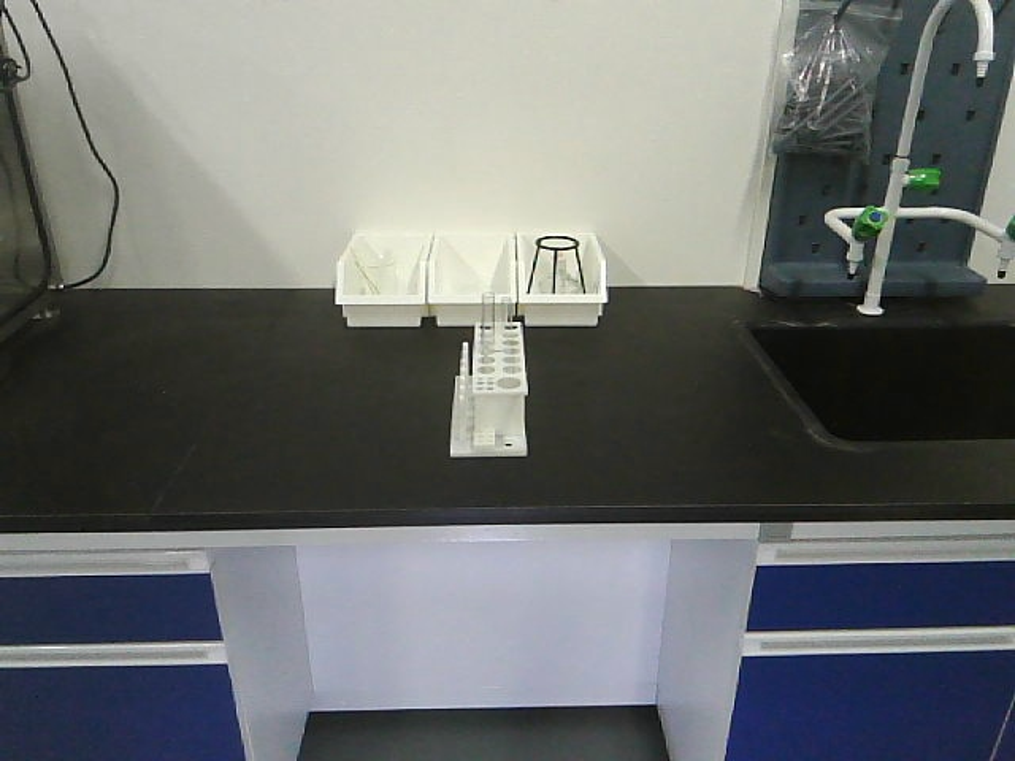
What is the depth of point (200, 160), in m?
1.477
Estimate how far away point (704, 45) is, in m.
1.401
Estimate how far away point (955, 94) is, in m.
1.385
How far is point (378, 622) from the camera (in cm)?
145.4
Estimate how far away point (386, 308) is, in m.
1.349
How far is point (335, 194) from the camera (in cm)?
148.9
